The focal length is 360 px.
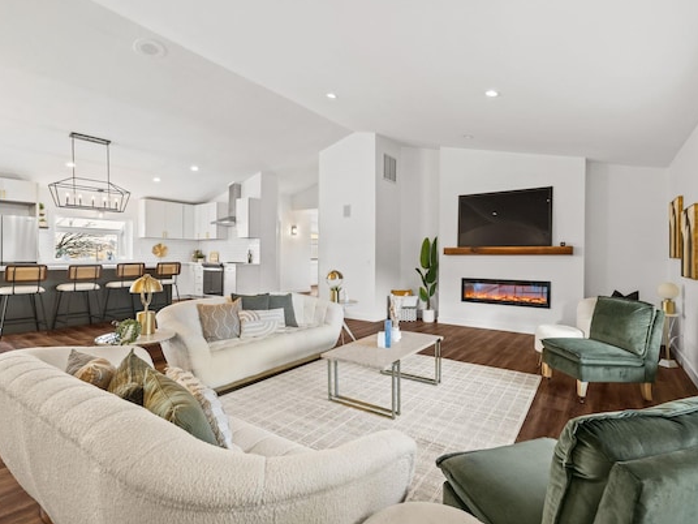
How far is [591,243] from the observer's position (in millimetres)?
5372

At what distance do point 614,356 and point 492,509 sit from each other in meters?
2.40

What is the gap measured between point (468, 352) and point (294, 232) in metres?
6.98

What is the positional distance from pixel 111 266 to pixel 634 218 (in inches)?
324

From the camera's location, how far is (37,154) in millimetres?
6193

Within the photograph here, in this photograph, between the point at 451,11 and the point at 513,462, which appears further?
the point at 451,11

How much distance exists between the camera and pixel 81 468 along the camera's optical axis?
1053mm

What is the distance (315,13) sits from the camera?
274cm

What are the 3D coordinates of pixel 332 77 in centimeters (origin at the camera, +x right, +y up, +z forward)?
(-16, 198, 389)

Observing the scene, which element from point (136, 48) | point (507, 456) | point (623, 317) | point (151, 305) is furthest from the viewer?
point (151, 305)

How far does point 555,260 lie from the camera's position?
5279mm

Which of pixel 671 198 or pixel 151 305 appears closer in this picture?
pixel 671 198

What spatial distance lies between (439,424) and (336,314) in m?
1.93

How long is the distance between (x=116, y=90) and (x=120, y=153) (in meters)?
2.05

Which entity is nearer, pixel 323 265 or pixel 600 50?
pixel 600 50

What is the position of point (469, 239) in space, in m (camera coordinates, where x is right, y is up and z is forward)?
(2.07, 0.39, 6.02)

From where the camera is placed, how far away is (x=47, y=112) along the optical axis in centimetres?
504

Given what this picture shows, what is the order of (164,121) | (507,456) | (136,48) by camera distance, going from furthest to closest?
(164,121) → (136,48) → (507,456)

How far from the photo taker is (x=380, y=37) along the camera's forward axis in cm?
277

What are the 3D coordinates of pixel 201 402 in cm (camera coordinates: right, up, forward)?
(-58, -55, 146)

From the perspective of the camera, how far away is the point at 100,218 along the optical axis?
8.04 m

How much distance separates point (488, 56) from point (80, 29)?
149 inches

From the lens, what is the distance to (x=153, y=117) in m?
5.40
